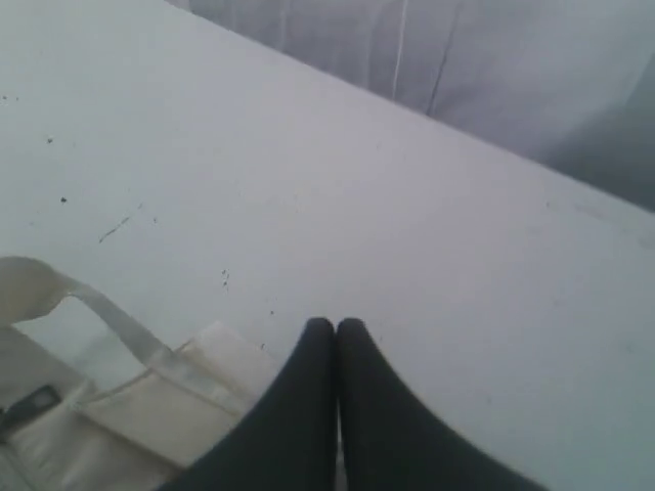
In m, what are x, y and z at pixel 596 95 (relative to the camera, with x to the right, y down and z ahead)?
(0.225, -0.108, 0.425)

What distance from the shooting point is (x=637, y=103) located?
410mm

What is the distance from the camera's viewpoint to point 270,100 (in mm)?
458

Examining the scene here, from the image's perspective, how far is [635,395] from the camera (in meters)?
0.299

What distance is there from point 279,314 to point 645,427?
222 millimetres

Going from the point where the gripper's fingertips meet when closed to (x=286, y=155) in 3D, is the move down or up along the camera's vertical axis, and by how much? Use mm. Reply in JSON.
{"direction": "up", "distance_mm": 90}

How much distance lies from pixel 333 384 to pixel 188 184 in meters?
0.325

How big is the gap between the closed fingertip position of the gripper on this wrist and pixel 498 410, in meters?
0.212

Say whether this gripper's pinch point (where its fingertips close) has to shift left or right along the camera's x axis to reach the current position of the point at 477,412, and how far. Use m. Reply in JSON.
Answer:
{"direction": "right", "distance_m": 0.085}

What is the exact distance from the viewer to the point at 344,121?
1.453ft

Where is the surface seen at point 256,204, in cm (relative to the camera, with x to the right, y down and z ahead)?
(-5.4, -1.6, 38.5)

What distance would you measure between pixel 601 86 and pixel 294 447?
1.447ft

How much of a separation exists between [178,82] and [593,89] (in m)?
0.362

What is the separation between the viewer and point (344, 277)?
1.134 feet

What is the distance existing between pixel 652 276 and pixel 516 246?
0.091 meters

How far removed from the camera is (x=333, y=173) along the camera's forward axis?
15.94 inches

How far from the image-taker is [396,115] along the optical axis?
0.449 metres

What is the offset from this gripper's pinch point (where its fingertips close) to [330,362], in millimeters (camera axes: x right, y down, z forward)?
(-1, -7, -24)

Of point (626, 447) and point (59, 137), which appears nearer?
point (626, 447)

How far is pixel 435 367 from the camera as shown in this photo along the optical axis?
30.8 centimetres

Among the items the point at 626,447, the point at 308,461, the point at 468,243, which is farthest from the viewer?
the point at 468,243

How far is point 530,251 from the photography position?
36.1 centimetres

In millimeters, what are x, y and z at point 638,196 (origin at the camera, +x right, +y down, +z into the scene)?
(283, -25, 463)

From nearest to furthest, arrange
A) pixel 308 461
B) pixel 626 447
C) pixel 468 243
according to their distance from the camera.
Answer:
pixel 308 461, pixel 626 447, pixel 468 243

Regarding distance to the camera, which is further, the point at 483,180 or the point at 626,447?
the point at 483,180

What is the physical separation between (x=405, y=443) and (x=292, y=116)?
399mm
